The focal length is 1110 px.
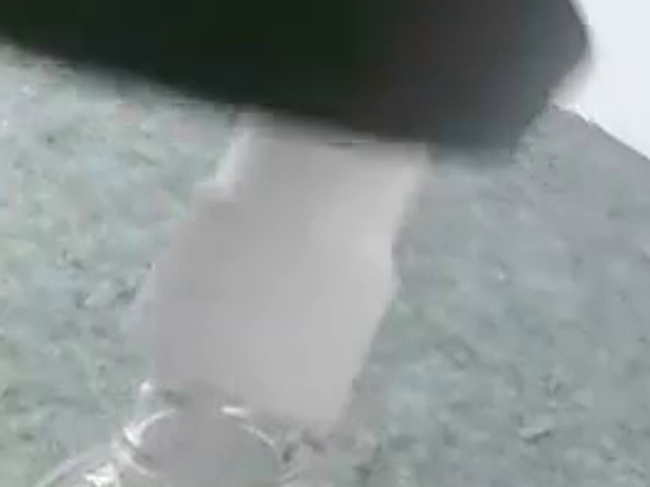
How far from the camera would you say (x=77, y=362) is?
31.3 cm

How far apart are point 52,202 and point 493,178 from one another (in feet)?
0.544

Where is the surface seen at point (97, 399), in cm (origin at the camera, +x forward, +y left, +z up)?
(30.3, 6.3, -4.4)

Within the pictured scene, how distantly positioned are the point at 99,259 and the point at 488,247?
0.136 m

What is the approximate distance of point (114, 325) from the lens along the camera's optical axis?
326 mm

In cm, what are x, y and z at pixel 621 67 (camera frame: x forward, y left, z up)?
(48.9, -12.4, 7.4)

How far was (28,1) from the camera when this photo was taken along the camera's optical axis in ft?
0.210

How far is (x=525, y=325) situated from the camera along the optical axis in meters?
0.362

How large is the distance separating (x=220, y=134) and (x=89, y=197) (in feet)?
0.208

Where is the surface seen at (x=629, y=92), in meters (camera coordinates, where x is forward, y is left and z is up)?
(0.490, -0.128, 0.064)

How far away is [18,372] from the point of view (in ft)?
1.003

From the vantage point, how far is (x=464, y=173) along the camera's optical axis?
0.426 metres

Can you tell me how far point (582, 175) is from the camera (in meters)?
0.441

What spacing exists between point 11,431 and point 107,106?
161 mm

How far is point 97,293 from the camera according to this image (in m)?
0.336

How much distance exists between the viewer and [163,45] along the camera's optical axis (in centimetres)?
6.8
